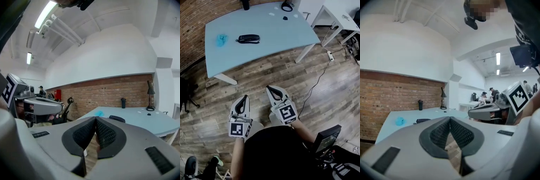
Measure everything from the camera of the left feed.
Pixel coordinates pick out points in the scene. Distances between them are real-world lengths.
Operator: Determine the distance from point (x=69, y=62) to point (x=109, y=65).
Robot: 147 centimetres
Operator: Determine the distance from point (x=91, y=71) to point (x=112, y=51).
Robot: 70 centimetres
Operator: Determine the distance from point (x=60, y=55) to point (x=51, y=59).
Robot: 89 centimetres
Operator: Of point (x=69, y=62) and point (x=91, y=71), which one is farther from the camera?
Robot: Point (x=69, y=62)
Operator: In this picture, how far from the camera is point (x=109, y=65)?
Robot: 103 centimetres
